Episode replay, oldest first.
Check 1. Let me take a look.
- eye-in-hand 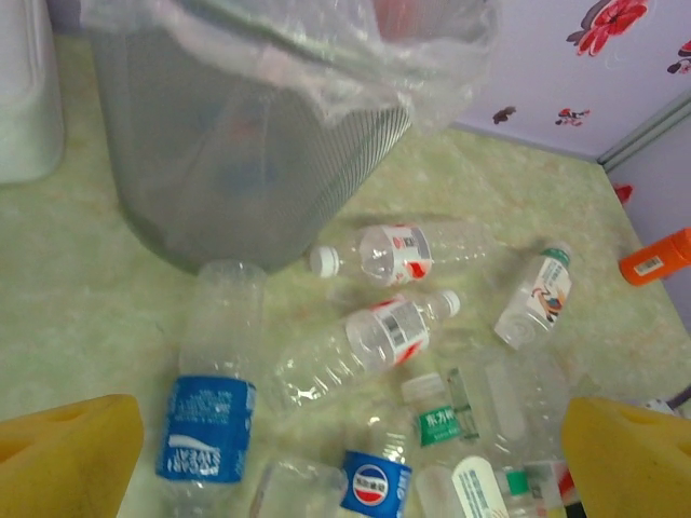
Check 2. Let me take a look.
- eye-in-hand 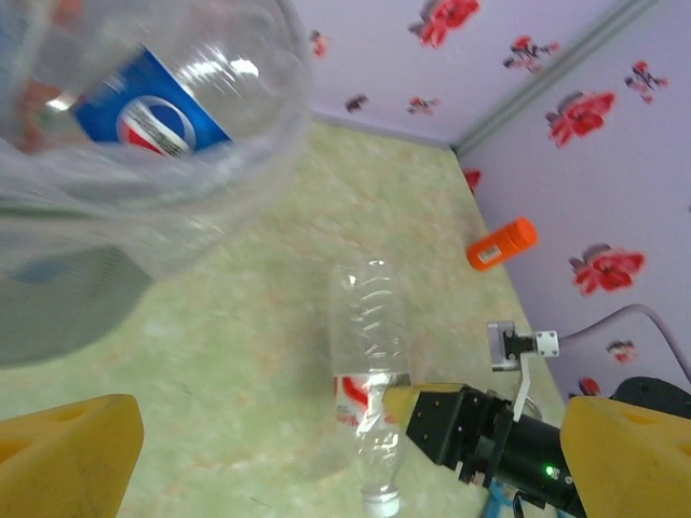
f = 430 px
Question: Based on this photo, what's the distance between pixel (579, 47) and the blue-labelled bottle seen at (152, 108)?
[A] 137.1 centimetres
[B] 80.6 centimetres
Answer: B

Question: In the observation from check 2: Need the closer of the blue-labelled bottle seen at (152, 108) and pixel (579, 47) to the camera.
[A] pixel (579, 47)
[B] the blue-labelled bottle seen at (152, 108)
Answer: B

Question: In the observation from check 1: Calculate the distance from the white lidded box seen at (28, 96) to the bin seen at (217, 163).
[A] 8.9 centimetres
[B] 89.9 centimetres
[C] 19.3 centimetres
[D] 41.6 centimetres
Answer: C

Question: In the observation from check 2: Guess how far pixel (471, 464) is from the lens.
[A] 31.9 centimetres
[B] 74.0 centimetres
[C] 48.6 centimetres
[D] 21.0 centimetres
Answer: A

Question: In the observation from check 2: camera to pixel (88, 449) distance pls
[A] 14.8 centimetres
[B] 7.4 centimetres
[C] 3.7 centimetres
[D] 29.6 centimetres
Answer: B

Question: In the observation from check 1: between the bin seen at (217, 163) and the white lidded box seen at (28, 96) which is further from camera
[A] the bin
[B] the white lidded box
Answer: B

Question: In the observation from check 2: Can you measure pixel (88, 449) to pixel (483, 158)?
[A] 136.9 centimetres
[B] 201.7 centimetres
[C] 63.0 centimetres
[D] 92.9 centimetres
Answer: D

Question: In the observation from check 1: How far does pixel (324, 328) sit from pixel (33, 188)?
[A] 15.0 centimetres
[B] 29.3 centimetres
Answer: B

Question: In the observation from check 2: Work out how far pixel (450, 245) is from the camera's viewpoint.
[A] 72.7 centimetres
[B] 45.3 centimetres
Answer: A

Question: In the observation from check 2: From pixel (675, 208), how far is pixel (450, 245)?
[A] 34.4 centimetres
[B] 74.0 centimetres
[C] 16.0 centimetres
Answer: A

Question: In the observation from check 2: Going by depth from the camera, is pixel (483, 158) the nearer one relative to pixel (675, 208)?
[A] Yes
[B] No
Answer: B

